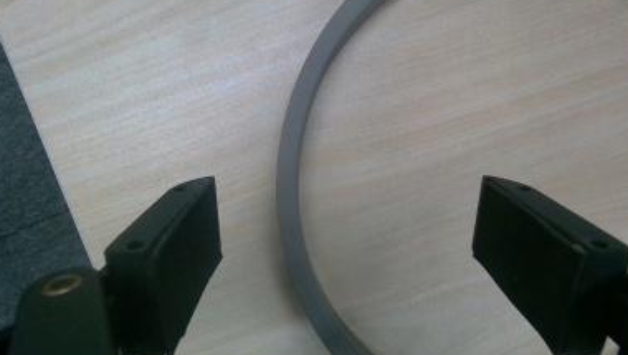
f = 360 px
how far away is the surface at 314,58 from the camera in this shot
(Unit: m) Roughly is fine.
Its depth is about 0.13 m.
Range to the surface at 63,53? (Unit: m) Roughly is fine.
Somewhere near 0.13 m.
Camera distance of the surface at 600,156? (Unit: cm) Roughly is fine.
16 cm.
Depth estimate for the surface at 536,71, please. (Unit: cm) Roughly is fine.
Depth: 15 cm.
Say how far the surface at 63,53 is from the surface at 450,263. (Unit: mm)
Estimated: 173 mm.
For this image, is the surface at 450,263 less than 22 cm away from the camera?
yes
